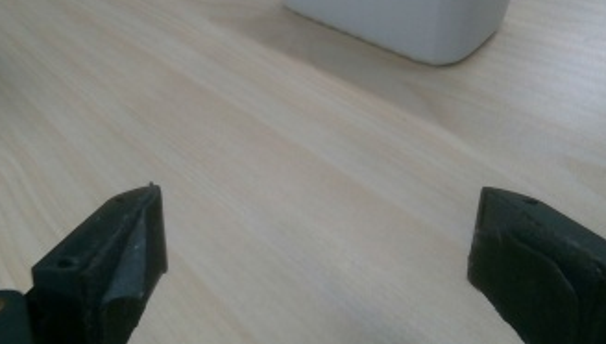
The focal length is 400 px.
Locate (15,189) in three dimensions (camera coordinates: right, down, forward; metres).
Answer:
(-0.159, 0.010, 0.211)

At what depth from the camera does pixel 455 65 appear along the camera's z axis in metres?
0.229

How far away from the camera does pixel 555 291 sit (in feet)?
0.245

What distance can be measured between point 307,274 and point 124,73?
19.0cm

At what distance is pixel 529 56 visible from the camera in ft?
0.744

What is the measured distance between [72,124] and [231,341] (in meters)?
0.171

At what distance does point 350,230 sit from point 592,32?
7.23 inches

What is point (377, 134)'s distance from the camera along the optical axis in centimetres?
20.6

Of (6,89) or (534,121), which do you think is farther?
(6,89)

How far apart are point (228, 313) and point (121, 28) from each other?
242mm

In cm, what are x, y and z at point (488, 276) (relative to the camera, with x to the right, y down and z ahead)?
(4.2, 2.4, 9.3)

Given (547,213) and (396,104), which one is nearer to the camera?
(547,213)

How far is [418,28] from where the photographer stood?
0.213 m

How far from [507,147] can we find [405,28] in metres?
0.081

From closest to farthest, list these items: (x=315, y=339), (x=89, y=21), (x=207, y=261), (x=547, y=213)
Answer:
(x=547, y=213) → (x=315, y=339) → (x=207, y=261) → (x=89, y=21)

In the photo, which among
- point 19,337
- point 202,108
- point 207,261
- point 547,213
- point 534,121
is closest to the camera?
point 19,337

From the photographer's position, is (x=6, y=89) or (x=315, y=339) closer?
(x=315, y=339)

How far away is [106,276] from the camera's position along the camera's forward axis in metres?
0.068

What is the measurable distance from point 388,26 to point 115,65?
18.1 cm

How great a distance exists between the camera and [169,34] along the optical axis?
285 mm

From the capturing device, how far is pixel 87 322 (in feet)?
0.207

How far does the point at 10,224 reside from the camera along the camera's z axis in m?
0.197

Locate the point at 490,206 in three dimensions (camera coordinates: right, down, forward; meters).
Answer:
(0.042, 0.008, 0.093)
